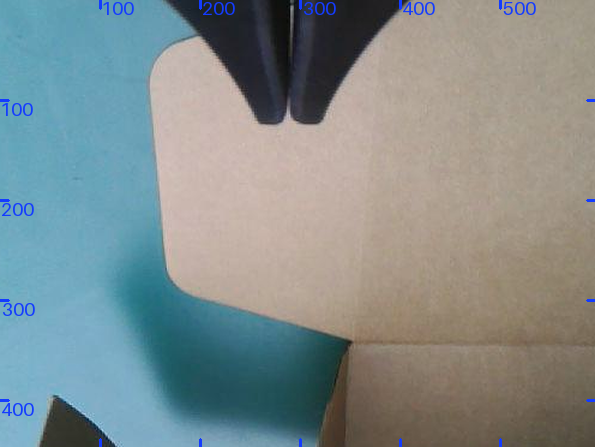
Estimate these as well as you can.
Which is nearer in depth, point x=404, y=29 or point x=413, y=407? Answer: point x=404, y=29
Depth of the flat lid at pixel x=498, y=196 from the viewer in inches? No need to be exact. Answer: 11
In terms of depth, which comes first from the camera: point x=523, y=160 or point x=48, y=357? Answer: point x=523, y=160
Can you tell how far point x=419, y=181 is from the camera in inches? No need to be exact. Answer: 11
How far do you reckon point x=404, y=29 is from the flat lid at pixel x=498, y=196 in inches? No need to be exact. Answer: 4
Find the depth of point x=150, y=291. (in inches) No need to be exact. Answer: 12
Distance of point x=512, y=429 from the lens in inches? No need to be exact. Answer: 13
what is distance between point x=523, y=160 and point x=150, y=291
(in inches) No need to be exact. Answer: 8
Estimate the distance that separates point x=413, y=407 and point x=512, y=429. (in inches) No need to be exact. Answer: 2
